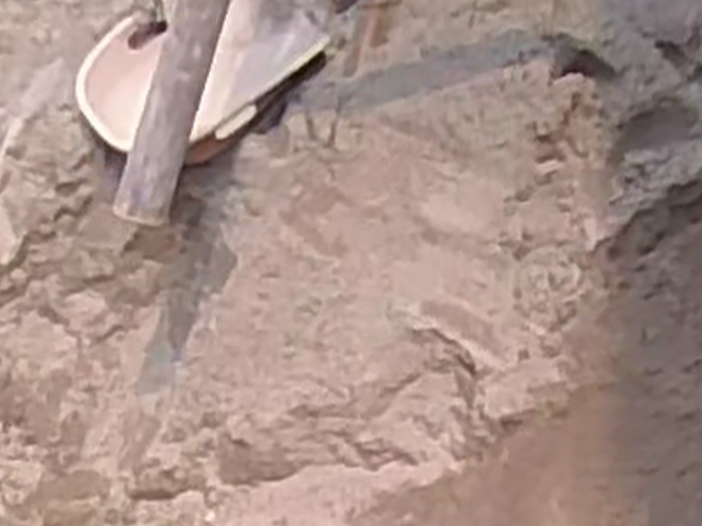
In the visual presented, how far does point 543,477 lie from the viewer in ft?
6.083

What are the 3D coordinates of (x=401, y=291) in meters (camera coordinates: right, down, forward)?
(0.074, 0.043, 1.967)

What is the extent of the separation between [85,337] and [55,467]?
0.740 ft

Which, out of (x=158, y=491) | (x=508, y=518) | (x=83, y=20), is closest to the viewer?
(x=508, y=518)

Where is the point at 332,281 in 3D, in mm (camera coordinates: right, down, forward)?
(-27, 27, 2004)

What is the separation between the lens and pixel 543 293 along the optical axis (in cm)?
191.7

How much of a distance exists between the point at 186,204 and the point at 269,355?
0.888ft

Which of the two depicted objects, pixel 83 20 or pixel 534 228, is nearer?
pixel 534 228

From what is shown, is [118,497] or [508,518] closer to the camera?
[508,518]

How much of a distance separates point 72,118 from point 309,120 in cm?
49.2

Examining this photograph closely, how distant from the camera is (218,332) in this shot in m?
2.052

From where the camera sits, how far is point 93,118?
2253mm

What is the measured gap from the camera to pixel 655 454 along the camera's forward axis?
1836 mm

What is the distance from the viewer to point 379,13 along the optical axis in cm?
207.2

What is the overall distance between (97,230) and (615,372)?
0.977 m

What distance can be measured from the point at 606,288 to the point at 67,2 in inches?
42.73

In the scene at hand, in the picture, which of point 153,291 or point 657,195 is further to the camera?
point 153,291

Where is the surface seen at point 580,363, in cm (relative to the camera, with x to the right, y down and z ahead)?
(32.7, 14.4, 190.0)

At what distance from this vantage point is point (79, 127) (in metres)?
2.273

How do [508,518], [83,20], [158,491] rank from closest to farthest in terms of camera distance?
[508,518], [158,491], [83,20]

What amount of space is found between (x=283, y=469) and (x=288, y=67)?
0.621 m

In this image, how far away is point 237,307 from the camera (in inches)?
80.26

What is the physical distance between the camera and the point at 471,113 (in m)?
1.963
